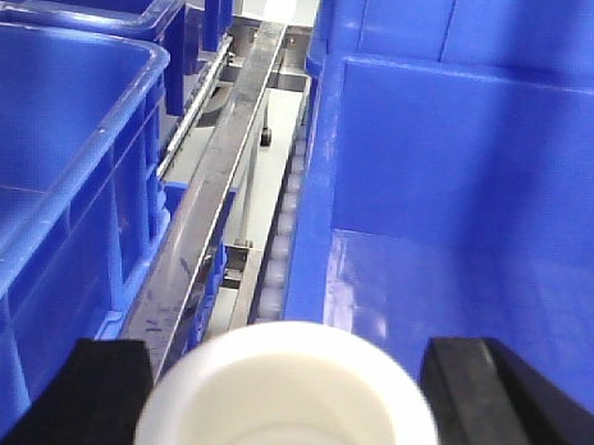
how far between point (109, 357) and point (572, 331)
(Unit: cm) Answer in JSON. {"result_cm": 49.3}
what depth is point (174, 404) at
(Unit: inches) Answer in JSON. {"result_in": 3.9}
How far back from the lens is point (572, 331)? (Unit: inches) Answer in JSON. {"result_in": 20.6}
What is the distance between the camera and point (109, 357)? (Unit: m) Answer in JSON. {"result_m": 0.107}
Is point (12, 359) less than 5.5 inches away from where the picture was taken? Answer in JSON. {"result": false}
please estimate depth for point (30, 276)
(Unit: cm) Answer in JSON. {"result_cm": 31.0}
